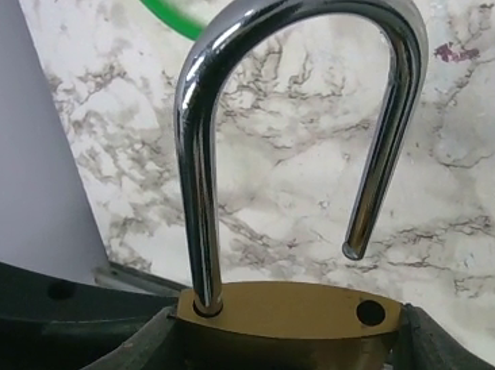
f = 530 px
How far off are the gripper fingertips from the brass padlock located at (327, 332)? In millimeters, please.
18 millimeters
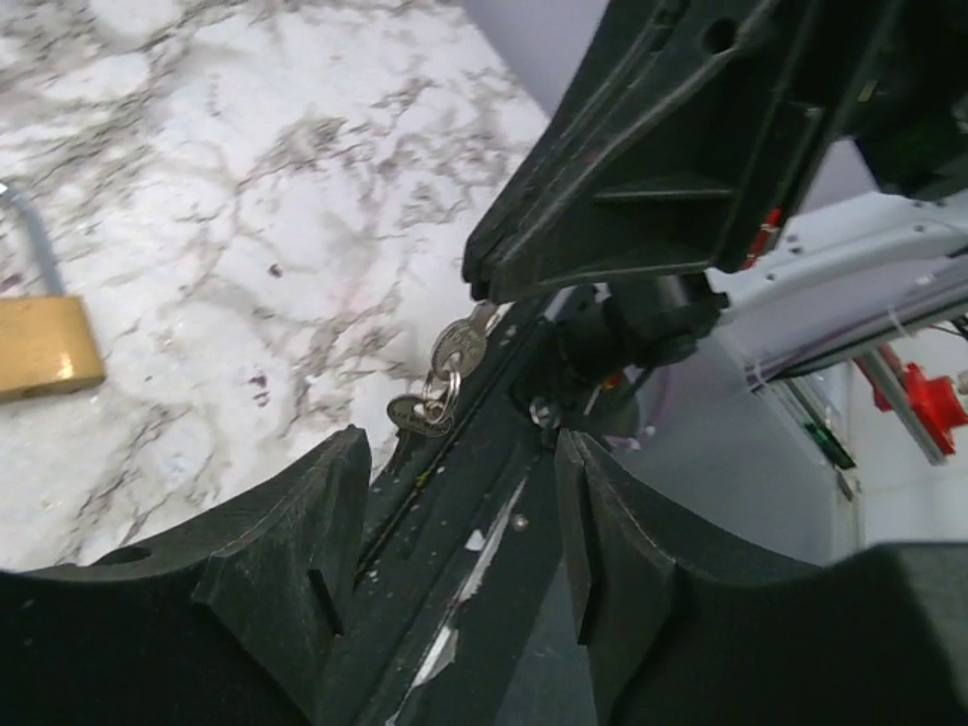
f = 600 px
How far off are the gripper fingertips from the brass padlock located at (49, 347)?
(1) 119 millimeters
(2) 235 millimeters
2
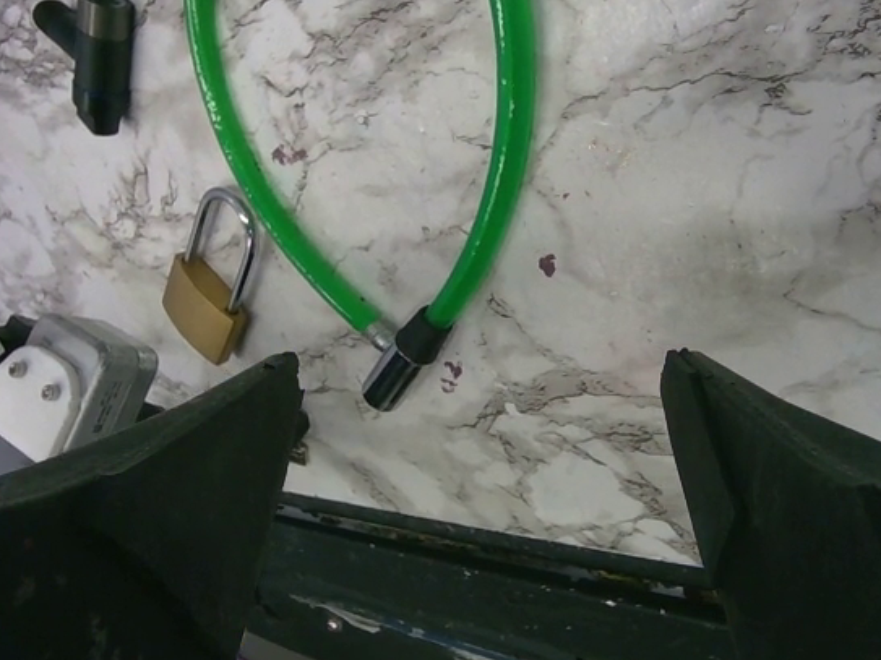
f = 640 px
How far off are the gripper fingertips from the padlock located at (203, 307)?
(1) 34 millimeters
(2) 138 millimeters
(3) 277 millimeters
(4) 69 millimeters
3
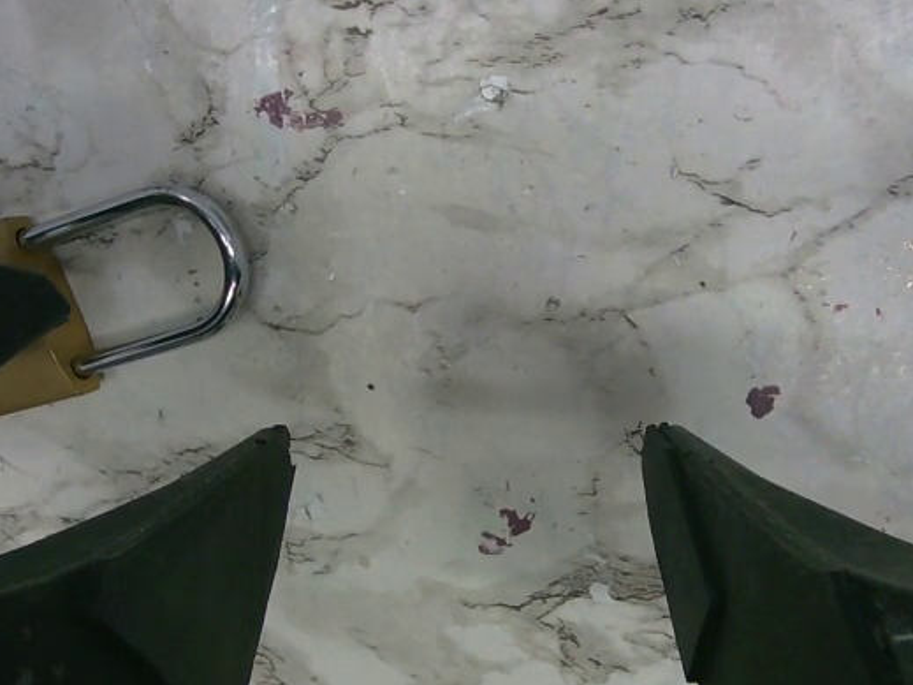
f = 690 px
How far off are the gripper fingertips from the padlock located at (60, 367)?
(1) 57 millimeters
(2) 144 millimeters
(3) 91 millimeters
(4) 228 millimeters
2
